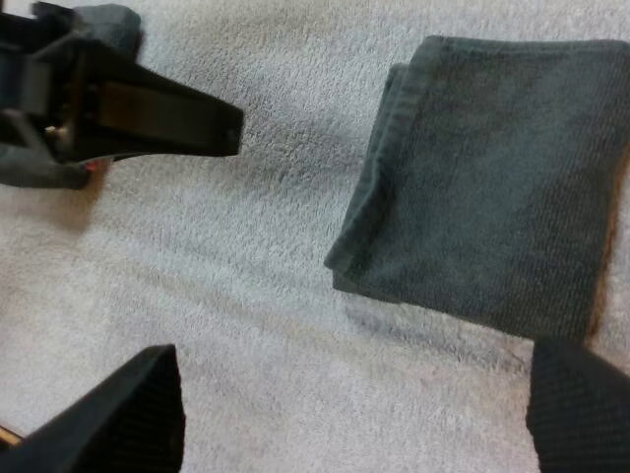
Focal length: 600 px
(1) What depth would a depth sensor at the camera report for the folded towel at (492, 177) in millimeters?
Solution: 331 millimeters
(2) Need the closer of the surface at (116, 76) and the surface at (320, 432) to the camera.
Solution: the surface at (116, 76)
(3) camera to the surface at (207, 319) distance pls
Report lengths in millimeters.
Solution: 420 millimeters
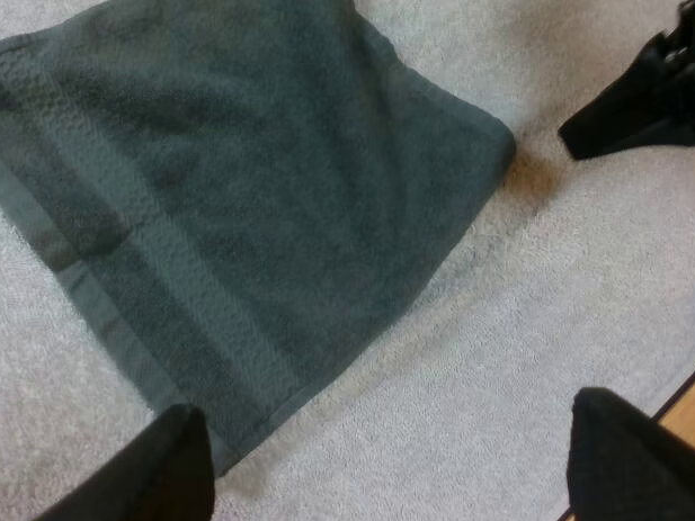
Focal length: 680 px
(4) What depth would a depth sensor at the camera report for the towel at (239, 182) in millimeters?
Solution: 433 millimeters
(5) camera to the surface at (368, 128) distance pls
Report lengths in millimeters.
Solution: 454 millimeters
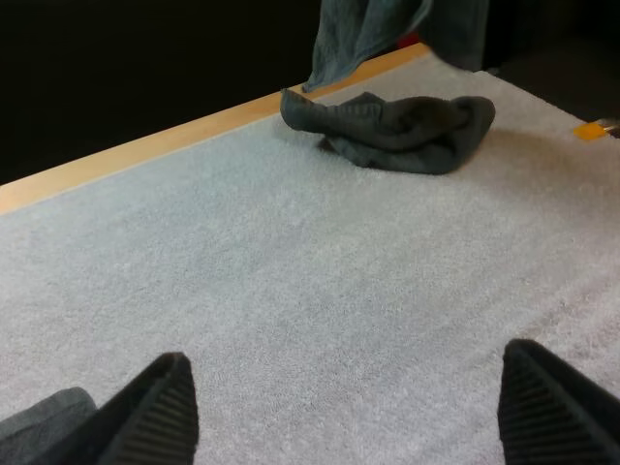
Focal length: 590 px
(6) What depth would a depth sensor at the camera report for the surface at (403, 286) in millimeters?
Solution: 560 millimeters
(7) camera to the surface at (50, 118) distance pls
Report lengths in millimeters.
Solution: 885 millimeters
